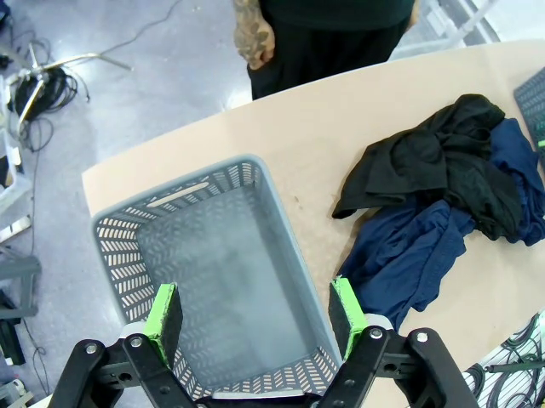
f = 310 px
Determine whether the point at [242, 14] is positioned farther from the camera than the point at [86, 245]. no
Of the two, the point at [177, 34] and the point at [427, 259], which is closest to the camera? point at [427, 259]
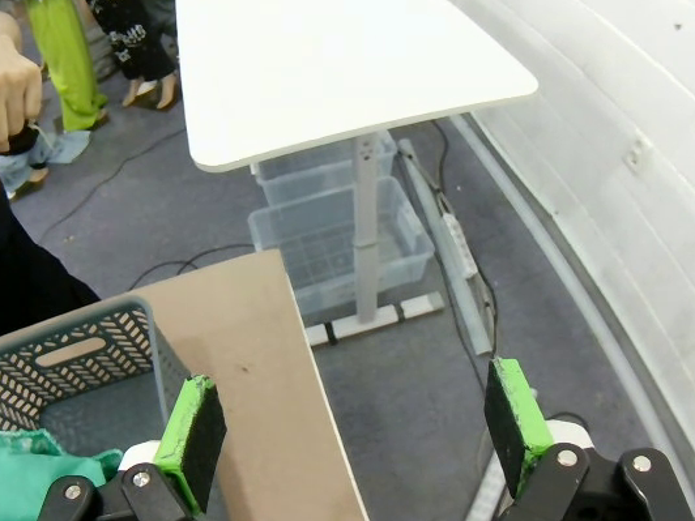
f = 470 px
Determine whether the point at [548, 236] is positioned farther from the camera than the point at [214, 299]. yes
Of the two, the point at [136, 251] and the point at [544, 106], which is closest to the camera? point at [544, 106]
